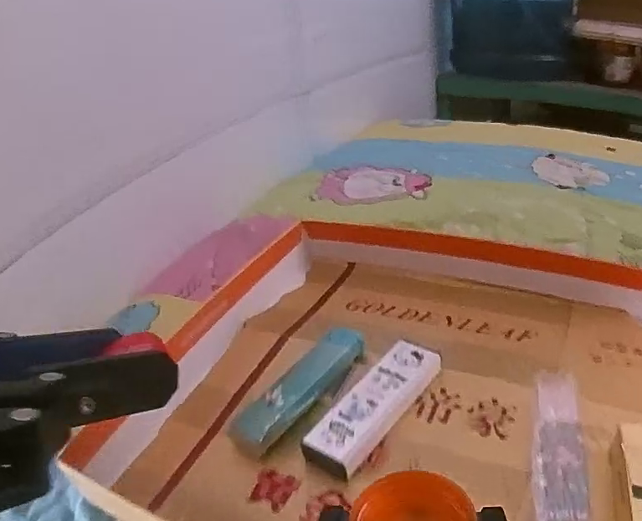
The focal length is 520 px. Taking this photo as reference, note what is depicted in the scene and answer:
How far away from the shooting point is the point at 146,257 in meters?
0.407

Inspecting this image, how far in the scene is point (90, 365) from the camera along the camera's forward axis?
0.138 m

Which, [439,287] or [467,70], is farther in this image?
[467,70]

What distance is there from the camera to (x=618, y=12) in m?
0.881

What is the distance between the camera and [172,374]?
16.4cm

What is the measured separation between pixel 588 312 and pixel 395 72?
25.43 inches

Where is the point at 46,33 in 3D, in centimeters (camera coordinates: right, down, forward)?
(-19.0, -16.5, 29.4)

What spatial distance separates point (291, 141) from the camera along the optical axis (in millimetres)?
579

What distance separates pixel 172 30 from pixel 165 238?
0.178 m

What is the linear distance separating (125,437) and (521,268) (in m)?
0.240

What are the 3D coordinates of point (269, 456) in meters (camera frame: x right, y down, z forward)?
(-0.025, 0.086, 0.220)

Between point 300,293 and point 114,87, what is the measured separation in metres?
0.216

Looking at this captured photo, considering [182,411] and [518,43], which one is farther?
[518,43]

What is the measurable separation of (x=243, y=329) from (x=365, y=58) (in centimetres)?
54.1

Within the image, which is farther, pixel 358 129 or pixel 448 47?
pixel 448 47

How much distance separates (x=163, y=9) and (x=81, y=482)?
35.9 centimetres

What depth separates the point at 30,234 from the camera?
310 millimetres

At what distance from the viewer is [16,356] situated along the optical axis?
0.508 ft

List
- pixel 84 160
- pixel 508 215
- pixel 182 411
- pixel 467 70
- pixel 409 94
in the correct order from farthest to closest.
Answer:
pixel 467 70, pixel 409 94, pixel 508 215, pixel 84 160, pixel 182 411

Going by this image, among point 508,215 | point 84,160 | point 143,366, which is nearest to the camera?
point 143,366

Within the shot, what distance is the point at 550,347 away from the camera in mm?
252

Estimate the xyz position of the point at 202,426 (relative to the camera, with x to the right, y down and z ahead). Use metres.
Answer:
(-0.061, 0.080, 0.244)

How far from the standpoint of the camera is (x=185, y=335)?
0.893ft
